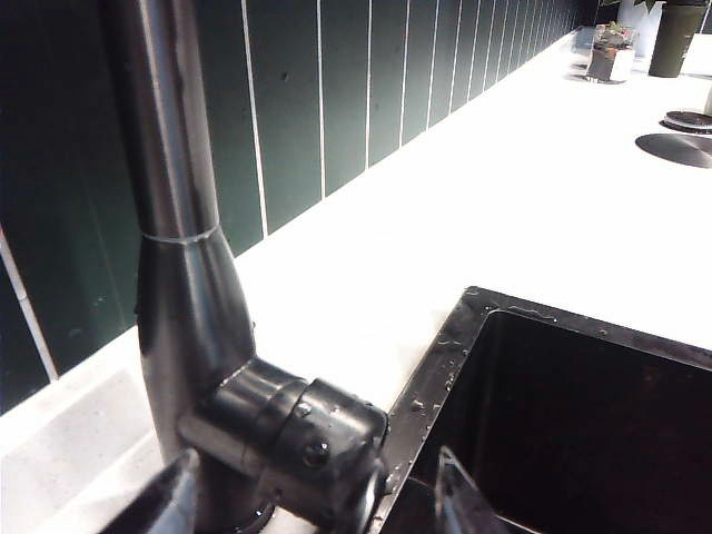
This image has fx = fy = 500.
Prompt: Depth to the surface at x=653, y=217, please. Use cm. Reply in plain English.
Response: Maybe 52.6 cm.

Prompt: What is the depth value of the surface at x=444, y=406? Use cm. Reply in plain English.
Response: Estimated at 29.3 cm.

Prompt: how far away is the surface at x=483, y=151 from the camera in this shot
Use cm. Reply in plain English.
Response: About 70.3 cm.

